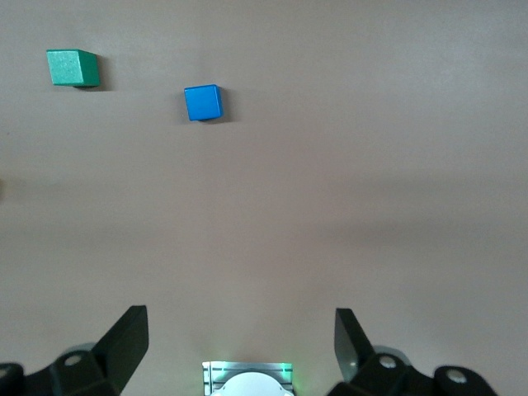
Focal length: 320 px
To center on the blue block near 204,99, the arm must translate left.
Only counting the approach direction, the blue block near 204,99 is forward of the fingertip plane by 0.350 m.
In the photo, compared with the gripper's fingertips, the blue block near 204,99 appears higher.
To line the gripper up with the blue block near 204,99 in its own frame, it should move 0.081 m left and 0.174 m up.
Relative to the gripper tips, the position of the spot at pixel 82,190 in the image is higher.
